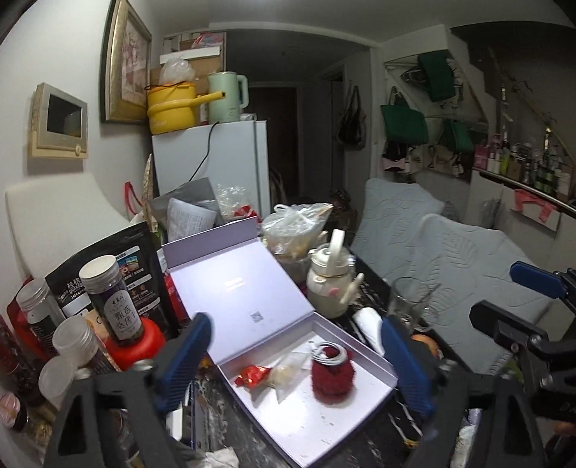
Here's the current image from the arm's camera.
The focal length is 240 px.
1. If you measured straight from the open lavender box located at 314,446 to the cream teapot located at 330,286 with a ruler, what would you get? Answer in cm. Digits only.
30.6
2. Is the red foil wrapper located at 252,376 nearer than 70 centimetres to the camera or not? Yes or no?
yes
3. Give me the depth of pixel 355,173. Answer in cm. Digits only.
237.4
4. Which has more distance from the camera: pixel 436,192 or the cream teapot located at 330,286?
pixel 436,192
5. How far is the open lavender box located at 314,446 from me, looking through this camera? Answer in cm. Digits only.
24.7
